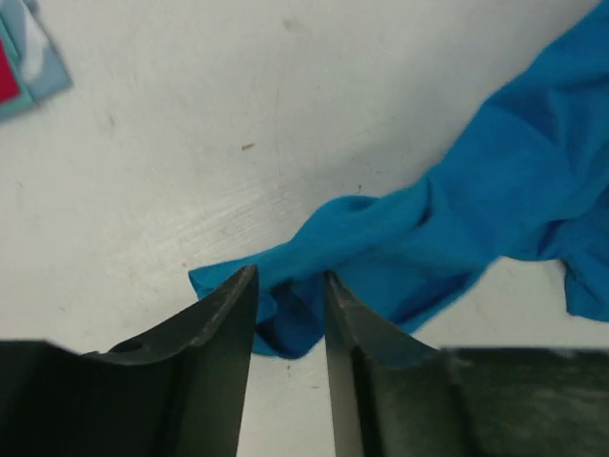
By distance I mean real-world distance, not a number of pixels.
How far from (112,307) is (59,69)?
21.4cm

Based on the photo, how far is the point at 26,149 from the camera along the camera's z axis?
330 millimetres

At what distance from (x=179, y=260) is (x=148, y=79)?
0.17m

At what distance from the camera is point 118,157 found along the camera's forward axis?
13.37 inches

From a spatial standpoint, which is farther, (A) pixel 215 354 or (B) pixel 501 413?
(A) pixel 215 354

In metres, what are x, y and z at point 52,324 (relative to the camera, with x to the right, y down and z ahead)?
(-0.221, 0.084, 0.325)

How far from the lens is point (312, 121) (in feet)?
1.19

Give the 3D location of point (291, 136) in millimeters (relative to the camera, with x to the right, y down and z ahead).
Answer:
(-13, -88, 361)

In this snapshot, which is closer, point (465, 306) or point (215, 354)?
point (215, 354)

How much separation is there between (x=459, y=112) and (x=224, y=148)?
23.7 cm

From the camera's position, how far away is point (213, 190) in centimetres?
34.9

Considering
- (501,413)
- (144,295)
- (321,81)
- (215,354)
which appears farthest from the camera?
(321,81)

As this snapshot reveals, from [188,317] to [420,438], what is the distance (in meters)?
0.07

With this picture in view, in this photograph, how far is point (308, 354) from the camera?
34.7 centimetres

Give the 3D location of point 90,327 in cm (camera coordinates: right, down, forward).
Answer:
(-18.9, 8.7, 32.8)

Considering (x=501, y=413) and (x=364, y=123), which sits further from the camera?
(x=364, y=123)

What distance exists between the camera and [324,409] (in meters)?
0.35

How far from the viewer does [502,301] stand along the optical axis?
0.38 meters

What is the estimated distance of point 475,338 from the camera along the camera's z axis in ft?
1.22

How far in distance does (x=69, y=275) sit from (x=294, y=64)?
283mm

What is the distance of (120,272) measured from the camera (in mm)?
334

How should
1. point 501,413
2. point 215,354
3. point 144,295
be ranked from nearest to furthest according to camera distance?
point 501,413 → point 215,354 → point 144,295

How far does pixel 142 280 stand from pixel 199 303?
0.861 feet
